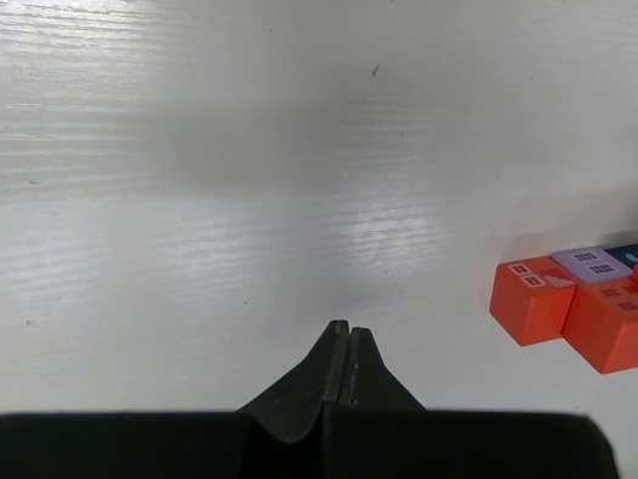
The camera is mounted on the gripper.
From the camera's view, a person staring at the dark blue block at (636,253) hears 'look at the orange block at (533,292)'. Which way do they turn, left or right?
A: left
B: right
A: left
If the arm slides the dark blue block at (636,253) to the right in the image, does that move it away from or toward the orange block at (533,292)?
A: toward
B: away from
B: away from
